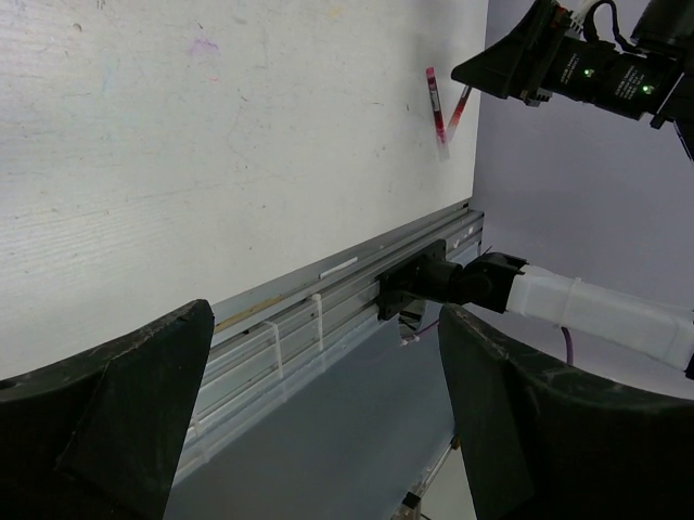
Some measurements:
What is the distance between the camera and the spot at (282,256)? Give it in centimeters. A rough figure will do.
40 centimeters
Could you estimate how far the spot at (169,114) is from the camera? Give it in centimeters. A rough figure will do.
28 centimeters
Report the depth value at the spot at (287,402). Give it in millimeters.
449 millimeters
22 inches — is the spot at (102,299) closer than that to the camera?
yep
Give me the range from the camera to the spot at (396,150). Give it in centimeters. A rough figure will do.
53 centimeters
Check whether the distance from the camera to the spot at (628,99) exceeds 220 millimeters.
yep
